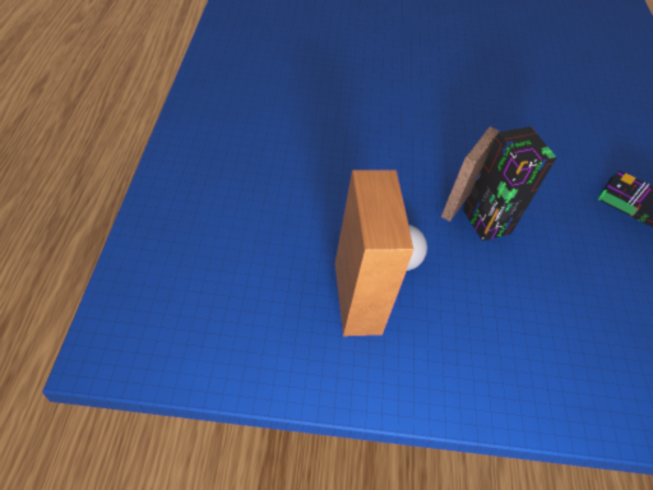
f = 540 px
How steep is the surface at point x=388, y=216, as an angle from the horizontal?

0°

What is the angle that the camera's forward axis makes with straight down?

37°

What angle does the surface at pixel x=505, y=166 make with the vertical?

0°

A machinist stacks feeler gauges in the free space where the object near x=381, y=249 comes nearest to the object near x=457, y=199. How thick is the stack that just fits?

130 millimetres

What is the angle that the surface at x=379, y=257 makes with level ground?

89°

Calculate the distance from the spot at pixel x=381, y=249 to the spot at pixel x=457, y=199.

251 millimetres

